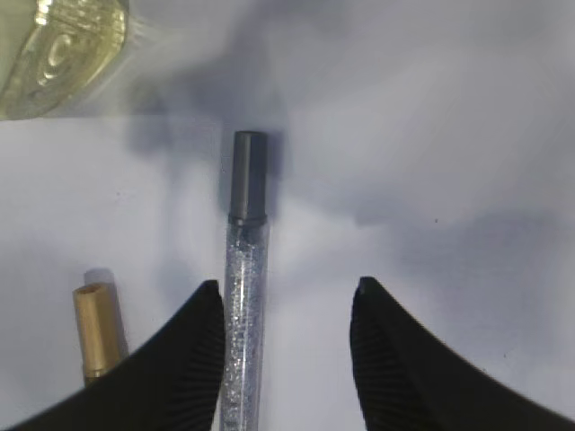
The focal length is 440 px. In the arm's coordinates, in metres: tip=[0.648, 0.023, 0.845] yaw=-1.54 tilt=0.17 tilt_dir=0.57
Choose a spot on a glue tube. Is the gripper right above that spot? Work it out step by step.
Glue tube: pixel (244, 297)
Spot straight below the gripper: (293, 232)
Offset right in the picture ≈ -0.018 m
Offset up in the picture ≈ -0.021 m
Picture right, in the arm's axes = (cos(yaw), sin(yaw)) = (cos(-1.54), sin(-1.54)) = (0.031, -1.000)
Picture up, in the arm's axes = (-sin(yaw), cos(yaw)) = (1.000, 0.031)
Move = offset right × picture right + offset up × picture up = -0.018 × (0.031, -1.000) + (-0.021) × (1.000, 0.031) = (-0.022, 0.017) m
Target = tip + move = (0.648, 0.023) + (-0.022, 0.017) = (0.626, 0.040) m
Distance to move = √((-0.022)² + 0.017²) = 0.028 m
Lined up (within 0.02 m)? 0.028 ≥ 0.02, so no
